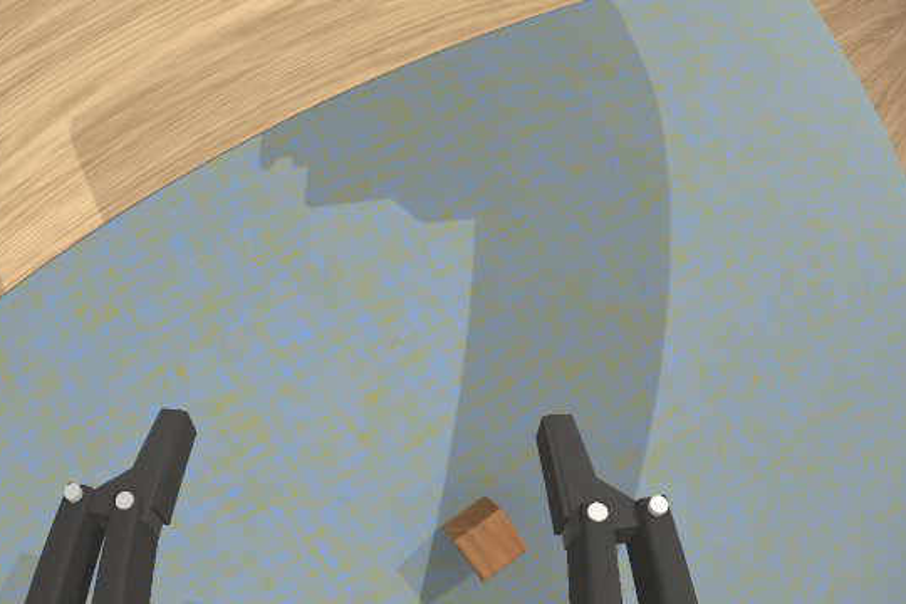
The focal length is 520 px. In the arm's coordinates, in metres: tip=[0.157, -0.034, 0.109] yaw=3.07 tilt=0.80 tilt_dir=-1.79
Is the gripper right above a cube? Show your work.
Cube: at (485, 537)
Where the gripper would land if lowered vertically: (345, 395)
Offset right in the picture ~ 0.061 m
Offset up in the picture ~ -0.066 m
Picture right, in the arm's axes = (cos(yaw), sin(yaw)) = (cos(3.07), sin(3.07)) = (-0.997, 0.072)
Picture up, in the arm's axes = (-sin(yaw), cos(yaw)) = (-0.072, -0.997)
Move = offset right * picture right + offset up * picture up = 0.061 * (-0.997, 0.072) + (-0.066) * (-0.072, -0.997) = (-0.056, 0.070) m
Goal = tip + move = (0.157, -0.034) + (-0.056, 0.070) = (0.101, 0.036) m
Distance to move = sqrt((-0.056)**2 + 0.070**2) = 0.090 m
Lined up (within 0.02 m)? 0.090 >= 0.02, so no
